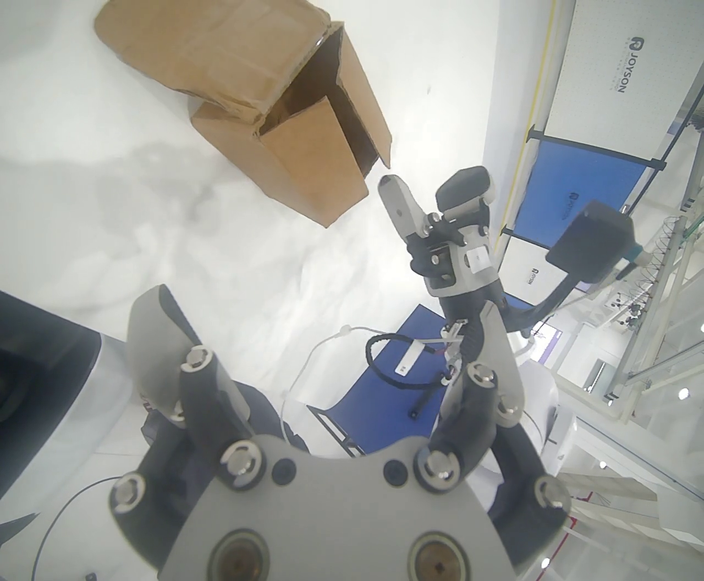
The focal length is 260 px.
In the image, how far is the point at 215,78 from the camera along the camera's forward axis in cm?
11.8

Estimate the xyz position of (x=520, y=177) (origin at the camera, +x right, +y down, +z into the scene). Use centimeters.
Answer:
(218.6, -139.0, 314.6)

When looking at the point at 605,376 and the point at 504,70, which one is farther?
the point at 605,376

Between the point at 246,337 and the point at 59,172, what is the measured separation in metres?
0.210

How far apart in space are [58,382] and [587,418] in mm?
7732

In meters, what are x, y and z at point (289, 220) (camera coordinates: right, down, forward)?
(-0.053, -0.070, 0.262)

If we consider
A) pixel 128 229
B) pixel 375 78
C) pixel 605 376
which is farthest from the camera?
pixel 605 376

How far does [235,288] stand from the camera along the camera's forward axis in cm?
25.5

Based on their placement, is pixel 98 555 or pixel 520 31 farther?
pixel 520 31

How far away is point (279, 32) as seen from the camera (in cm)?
11.8

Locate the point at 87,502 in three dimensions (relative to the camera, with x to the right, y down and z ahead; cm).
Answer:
(-113.2, 93.8, 104.4)

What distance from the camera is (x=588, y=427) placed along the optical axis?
507.2 centimetres

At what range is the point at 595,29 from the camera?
1.726 meters

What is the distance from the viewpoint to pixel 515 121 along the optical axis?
225.9 cm

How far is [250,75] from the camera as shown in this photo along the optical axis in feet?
0.388

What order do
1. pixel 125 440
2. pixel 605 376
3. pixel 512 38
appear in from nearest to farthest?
pixel 125 440 < pixel 512 38 < pixel 605 376

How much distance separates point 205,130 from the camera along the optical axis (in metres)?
0.163

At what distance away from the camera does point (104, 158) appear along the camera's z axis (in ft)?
0.470

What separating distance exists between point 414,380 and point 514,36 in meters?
2.318

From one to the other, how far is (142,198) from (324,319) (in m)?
0.276

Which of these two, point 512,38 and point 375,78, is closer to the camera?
point 375,78

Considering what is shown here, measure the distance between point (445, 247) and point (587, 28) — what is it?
3143 mm

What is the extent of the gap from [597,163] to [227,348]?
3.626m
